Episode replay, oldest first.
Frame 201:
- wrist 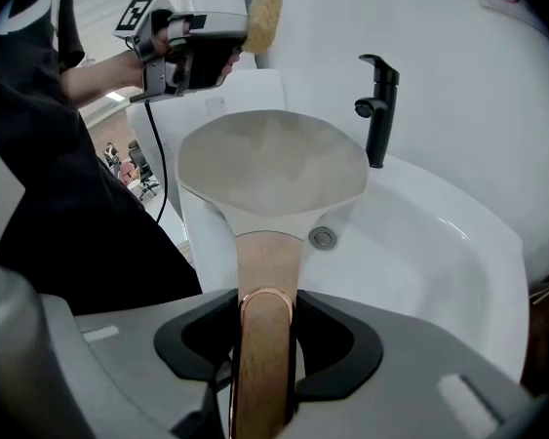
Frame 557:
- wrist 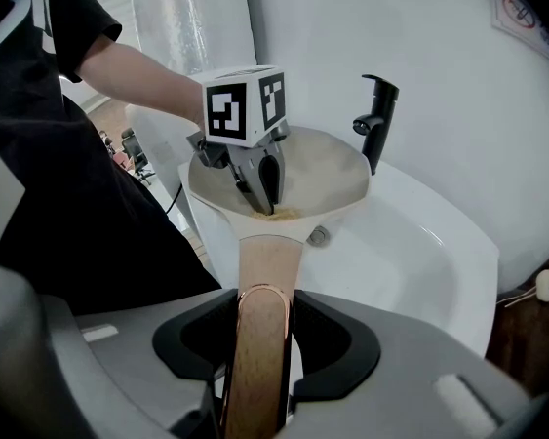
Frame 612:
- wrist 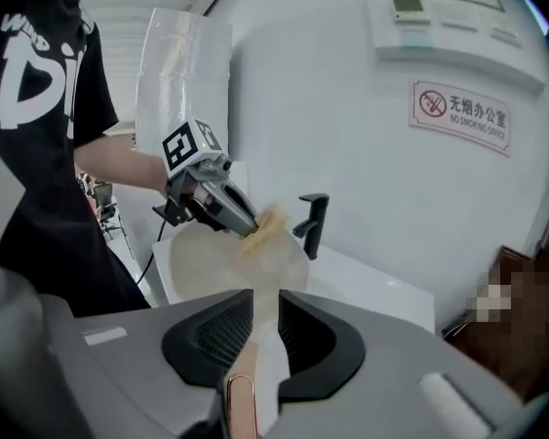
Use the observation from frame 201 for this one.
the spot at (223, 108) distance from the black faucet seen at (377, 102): 41.1 cm
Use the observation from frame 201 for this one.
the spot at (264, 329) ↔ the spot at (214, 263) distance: 9.1 cm
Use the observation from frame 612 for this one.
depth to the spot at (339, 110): 32.6 cm
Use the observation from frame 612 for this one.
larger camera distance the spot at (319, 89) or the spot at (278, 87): The spot at (278, 87)
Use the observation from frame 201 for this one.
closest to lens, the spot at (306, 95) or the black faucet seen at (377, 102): The black faucet seen at (377, 102)
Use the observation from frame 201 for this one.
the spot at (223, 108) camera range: 37.6 cm
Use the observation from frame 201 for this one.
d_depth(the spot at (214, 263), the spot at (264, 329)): 6.7 cm
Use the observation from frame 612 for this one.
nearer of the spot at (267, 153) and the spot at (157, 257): The spot at (157, 257)
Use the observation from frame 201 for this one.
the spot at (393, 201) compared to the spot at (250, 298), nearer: The spot at (250, 298)
